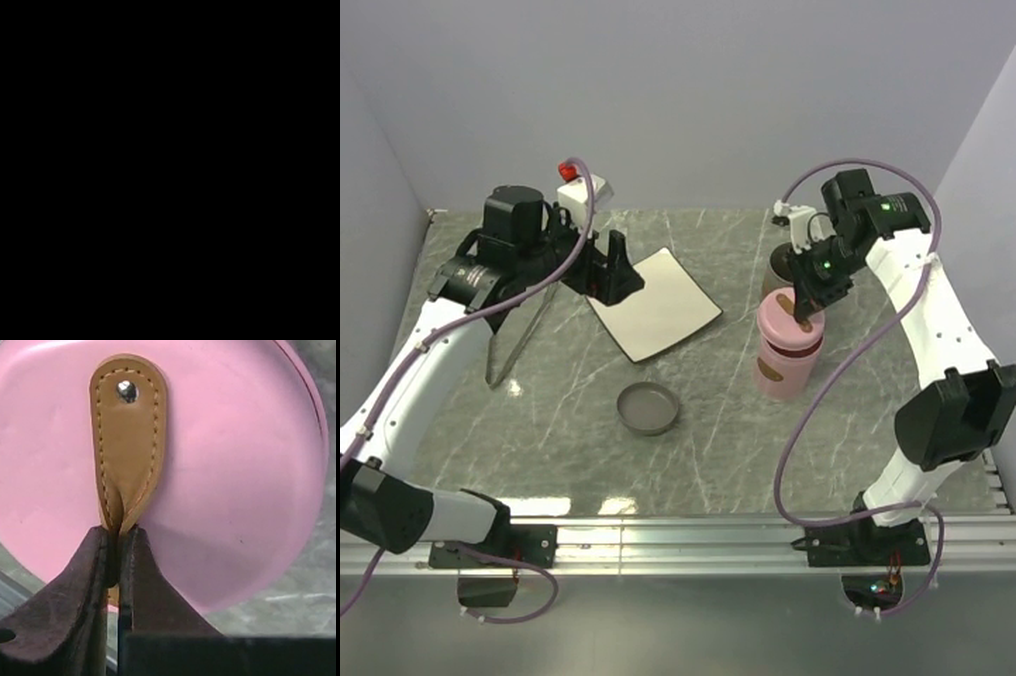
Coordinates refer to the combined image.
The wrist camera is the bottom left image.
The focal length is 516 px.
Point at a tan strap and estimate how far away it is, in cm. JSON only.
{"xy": [127, 430], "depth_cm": 13.1}
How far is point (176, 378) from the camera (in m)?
0.123
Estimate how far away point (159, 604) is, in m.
0.088
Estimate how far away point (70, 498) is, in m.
0.150
